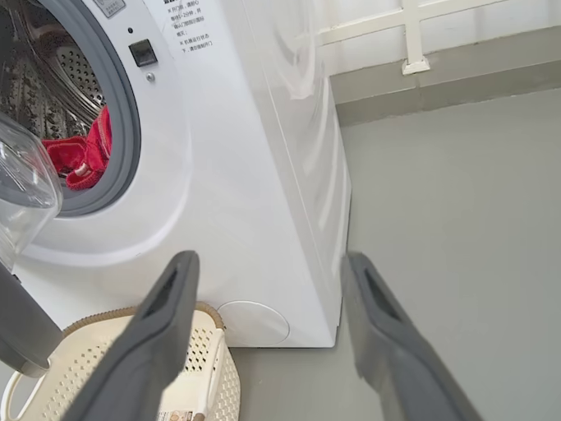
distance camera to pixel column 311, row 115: 21.8 inches
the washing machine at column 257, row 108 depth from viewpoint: 14.1 inches
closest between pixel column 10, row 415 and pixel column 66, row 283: pixel column 10, row 415
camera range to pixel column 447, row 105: 40.1 inches
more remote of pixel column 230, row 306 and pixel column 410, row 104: pixel column 410, row 104
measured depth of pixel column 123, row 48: 14.1 inches
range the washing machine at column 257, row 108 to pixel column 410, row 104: 30.8 inches
